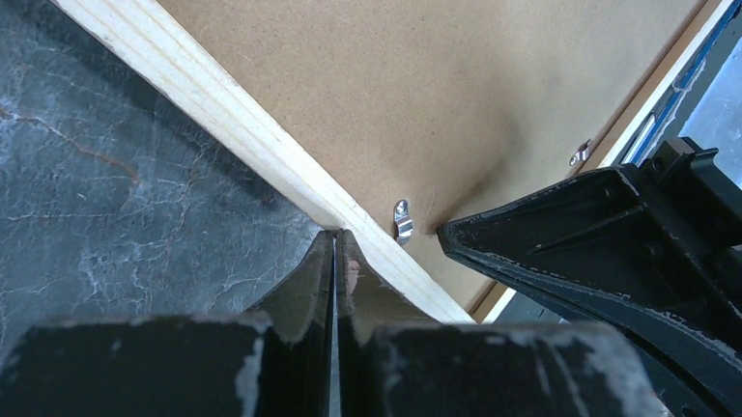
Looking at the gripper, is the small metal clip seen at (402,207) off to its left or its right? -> right
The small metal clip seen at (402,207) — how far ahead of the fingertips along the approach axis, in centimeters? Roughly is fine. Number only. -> 3
